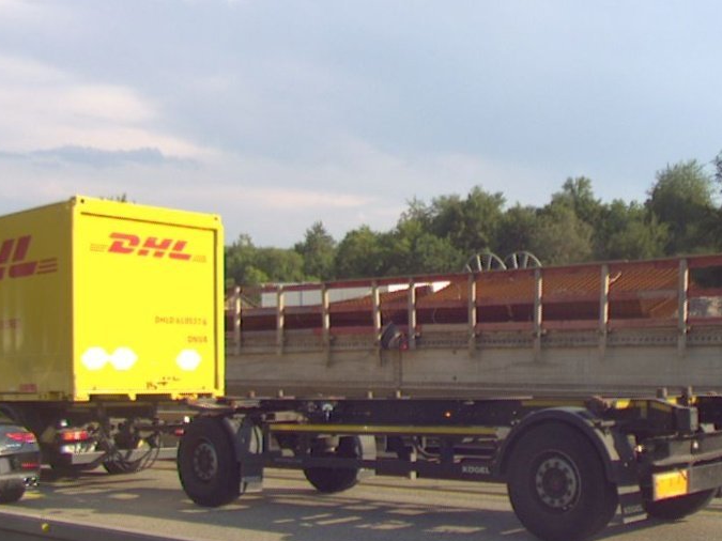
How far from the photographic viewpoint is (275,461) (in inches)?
473

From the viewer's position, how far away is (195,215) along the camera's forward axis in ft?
53.7

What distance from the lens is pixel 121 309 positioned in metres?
15.4

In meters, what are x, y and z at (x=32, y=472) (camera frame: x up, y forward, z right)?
(-2.29, 12.42, -3.80)

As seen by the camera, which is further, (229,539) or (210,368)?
(210,368)

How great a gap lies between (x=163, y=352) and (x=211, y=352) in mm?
858

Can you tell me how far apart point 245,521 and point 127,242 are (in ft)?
18.3

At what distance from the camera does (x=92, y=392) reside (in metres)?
14.9

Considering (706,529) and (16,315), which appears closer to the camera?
(706,529)

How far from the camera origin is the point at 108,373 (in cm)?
1517

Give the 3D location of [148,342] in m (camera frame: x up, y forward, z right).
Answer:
(-1.03, 15.69, -3.09)

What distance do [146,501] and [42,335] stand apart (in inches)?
123

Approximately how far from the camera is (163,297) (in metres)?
15.9

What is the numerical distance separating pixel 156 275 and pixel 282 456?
12.3 feet

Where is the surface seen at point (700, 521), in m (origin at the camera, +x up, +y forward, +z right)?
(-2.46, 10.47, 3.43)

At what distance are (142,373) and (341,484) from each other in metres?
3.56

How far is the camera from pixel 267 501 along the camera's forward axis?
13.3 metres

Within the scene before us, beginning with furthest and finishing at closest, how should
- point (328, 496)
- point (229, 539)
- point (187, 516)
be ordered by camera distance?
point (328, 496)
point (187, 516)
point (229, 539)

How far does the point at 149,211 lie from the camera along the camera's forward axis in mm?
15822

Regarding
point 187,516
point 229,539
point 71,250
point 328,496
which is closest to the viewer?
point 229,539

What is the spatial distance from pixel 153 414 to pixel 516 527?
7.61 m

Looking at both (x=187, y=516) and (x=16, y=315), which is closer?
(x=187, y=516)

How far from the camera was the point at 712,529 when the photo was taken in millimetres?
9908
